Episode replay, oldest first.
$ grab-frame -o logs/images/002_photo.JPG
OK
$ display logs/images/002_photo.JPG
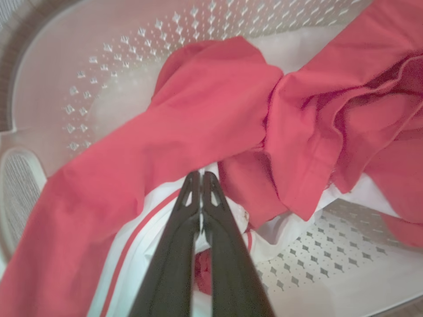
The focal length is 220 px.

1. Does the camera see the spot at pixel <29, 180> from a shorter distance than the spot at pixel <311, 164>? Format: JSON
{"result": false}
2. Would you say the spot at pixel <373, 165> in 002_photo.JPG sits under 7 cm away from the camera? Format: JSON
{"result": false}
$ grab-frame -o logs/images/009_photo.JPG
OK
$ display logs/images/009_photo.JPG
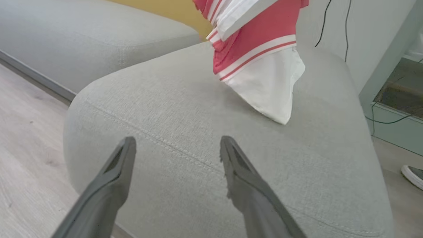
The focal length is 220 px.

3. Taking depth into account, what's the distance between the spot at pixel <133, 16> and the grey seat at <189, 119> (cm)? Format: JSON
{"result_cm": 75.0}
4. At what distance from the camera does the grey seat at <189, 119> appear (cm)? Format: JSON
{"result_cm": 33.4}
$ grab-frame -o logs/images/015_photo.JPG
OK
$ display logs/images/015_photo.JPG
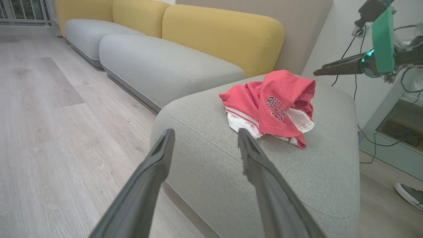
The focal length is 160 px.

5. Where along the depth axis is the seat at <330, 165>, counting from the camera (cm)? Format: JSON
{"result_cm": 35.3}
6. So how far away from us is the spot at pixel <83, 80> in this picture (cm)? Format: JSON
{"result_cm": 127.6}
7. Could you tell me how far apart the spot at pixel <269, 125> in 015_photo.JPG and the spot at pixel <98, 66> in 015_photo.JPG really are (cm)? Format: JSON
{"result_cm": 169.3}
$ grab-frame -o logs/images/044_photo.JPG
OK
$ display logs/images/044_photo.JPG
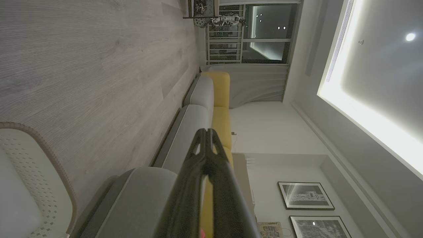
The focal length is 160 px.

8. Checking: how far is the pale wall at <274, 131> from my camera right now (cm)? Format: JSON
{"result_cm": 295.9}
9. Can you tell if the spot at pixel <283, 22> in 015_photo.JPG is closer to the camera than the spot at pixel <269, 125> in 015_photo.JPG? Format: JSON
{"result": false}
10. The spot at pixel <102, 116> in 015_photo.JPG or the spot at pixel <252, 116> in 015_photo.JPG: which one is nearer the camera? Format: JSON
{"result": "spot at pixel <252, 116> in 015_photo.JPG"}
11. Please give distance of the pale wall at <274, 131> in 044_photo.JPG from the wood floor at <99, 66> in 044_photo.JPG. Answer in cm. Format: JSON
{"result_cm": 287.7}
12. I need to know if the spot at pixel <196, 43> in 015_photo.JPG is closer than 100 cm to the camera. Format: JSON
{"result": false}
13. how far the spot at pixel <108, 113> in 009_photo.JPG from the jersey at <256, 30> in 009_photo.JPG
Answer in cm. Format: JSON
{"result_cm": 25.8}
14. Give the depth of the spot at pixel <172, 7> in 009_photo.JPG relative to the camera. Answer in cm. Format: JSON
{"result_cm": 106.8}
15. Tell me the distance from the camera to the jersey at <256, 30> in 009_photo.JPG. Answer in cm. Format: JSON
{"result_cm": 31.2}
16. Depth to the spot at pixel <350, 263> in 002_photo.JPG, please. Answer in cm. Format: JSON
{"result_cm": 18.6}
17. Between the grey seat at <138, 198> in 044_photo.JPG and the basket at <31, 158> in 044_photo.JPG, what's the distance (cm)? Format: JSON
{"result_cm": 36.9}
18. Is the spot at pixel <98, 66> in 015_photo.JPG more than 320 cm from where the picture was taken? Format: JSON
{"result": false}
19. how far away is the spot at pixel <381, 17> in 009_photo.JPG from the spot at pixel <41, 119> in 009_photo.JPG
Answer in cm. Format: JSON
{"result_cm": 164.4}
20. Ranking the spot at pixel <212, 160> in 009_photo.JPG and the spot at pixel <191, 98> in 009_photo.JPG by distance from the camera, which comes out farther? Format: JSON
{"result": "spot at pixel <191, 98> in 009_photo.JPG"}
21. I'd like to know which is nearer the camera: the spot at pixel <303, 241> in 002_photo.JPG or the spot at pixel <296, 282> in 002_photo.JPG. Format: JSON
{"result": "spot at pixel <296, 282> in 002_photo.JPG"}
